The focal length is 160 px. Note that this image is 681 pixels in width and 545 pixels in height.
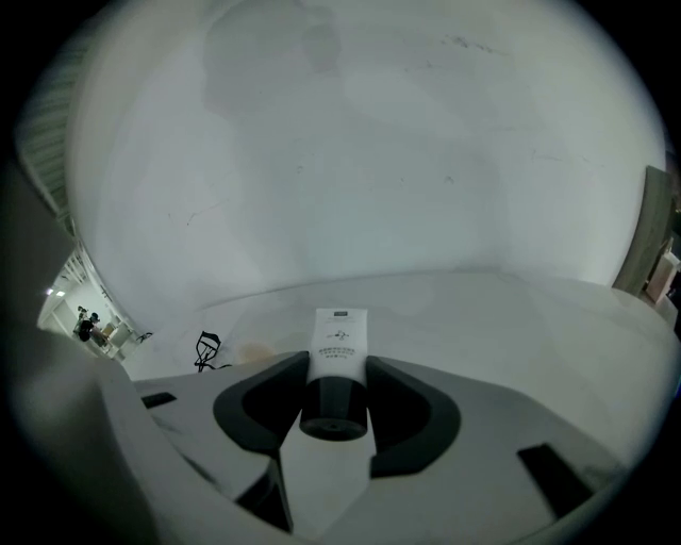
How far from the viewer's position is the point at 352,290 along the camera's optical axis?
0.735ft

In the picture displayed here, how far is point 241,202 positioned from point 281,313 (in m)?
0.175

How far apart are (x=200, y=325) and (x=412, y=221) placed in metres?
0.405

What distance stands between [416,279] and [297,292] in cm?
18.1

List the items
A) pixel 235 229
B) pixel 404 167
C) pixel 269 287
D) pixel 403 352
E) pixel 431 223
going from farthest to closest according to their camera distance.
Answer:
pixel 269 287 > pixel 235 229 > pixel 431 223 > pixel 404 167 > pixel 403 352

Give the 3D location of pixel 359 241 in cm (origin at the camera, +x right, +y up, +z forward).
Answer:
(2.5, 4.0, 21.3)

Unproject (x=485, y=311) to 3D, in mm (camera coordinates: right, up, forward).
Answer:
(158, -44, 137)

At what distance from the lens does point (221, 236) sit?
9.49 inches

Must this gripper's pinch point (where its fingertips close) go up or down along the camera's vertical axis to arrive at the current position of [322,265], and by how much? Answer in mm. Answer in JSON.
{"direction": "up", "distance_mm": 61}

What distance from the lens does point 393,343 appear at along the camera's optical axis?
0.474 ft

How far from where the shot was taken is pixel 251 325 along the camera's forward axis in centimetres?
21.4

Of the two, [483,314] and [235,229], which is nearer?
[483,314]

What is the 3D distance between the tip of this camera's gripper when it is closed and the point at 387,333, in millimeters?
74

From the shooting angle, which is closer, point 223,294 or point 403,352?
point 403,352

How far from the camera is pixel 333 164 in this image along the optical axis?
0.169m

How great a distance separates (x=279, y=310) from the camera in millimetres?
226

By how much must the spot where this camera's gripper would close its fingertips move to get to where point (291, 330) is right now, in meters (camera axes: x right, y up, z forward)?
(-0.055, -0.022, 0.083)

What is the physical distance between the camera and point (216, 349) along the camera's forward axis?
0.181 metres

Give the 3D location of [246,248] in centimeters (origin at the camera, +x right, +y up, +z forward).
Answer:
(-15.7, 3.7, 24.6)

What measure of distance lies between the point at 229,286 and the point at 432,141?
1.360 ft

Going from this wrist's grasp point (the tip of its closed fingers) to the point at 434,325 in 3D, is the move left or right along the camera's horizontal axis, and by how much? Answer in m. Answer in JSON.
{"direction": "right", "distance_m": 0.104}

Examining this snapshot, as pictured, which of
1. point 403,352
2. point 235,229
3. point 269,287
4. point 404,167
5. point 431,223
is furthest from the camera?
point 269,287

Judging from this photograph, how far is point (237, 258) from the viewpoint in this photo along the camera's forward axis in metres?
0.258

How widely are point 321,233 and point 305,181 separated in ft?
0.233

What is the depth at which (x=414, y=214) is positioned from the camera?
0.184 meters

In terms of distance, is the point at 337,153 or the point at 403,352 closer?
the point at 403,352

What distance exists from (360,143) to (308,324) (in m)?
0.223
